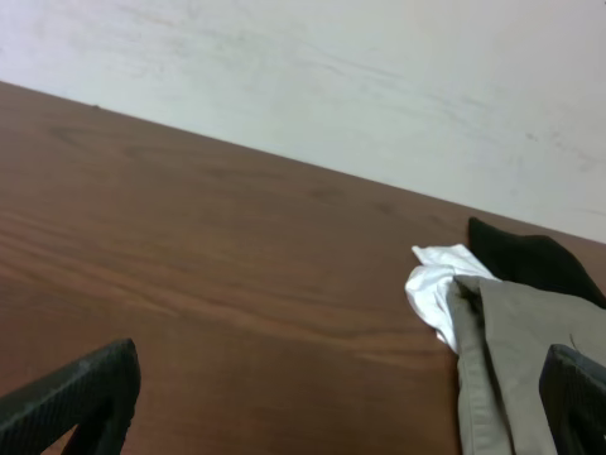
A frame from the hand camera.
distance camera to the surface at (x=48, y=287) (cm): 31.9
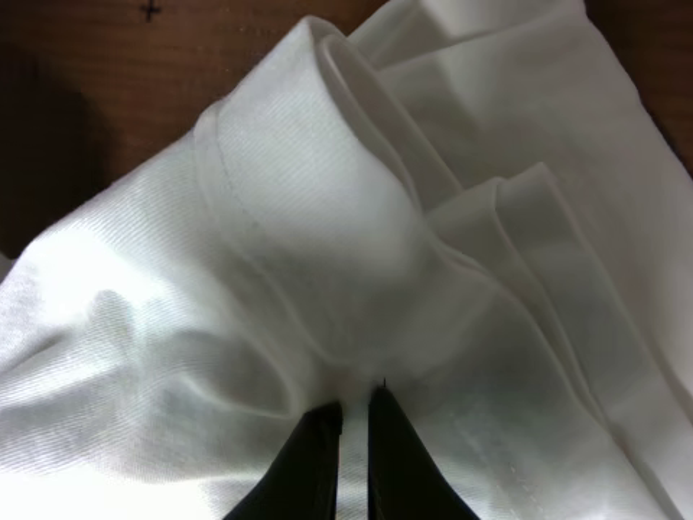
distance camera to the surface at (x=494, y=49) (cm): 11.3
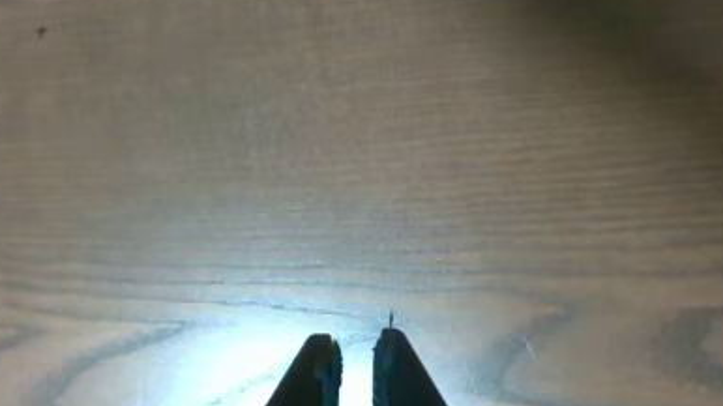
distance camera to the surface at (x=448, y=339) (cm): 31.4
